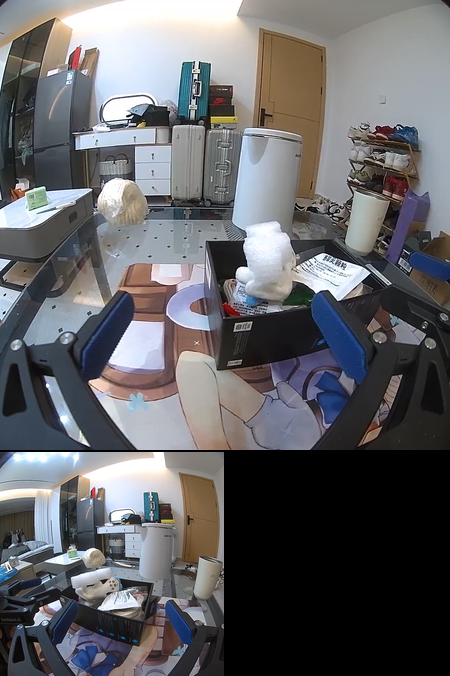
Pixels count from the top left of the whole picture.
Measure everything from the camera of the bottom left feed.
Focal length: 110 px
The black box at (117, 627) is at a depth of 143 mm.
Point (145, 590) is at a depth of 229 mm.
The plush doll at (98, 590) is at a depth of 210 mm.
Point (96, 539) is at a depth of 2355 mm.
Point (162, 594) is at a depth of 296 mm.
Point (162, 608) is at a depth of 234 mm.
